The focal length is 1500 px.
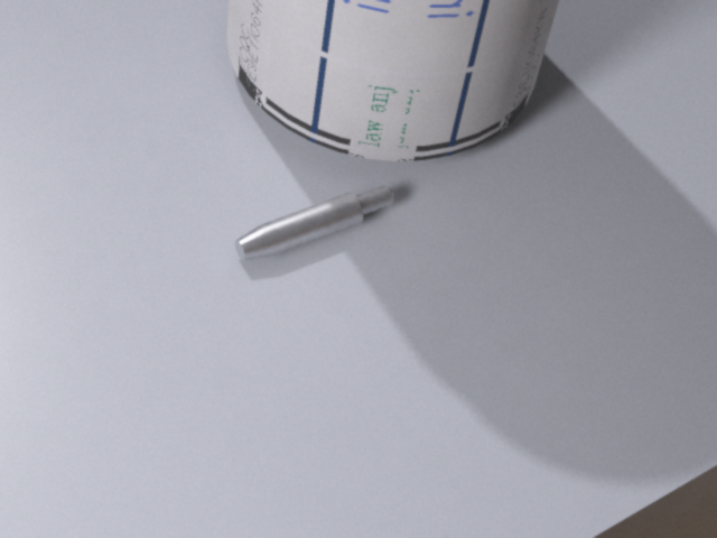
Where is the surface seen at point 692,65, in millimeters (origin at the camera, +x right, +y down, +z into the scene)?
(100, -61, 448)

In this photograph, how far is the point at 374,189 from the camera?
39.5 cm

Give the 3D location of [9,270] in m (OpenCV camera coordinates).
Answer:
(-0.087, 0.000, 0.374)

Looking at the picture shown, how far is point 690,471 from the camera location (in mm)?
361

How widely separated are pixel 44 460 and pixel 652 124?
198 mm

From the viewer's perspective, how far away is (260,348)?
1.209ft

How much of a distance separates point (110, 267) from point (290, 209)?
0.051 meters

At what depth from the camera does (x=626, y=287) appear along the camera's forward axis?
1.289 ft

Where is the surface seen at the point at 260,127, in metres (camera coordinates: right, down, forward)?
(-0.027, -0.039, 0.413)

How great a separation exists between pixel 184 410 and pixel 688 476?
0.400 feet

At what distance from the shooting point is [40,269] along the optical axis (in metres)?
0.375

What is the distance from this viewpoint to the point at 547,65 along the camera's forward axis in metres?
0.440

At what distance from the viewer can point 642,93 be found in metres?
0.438

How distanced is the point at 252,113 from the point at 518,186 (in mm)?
76

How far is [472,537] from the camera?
34.3cm

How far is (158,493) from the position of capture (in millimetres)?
341
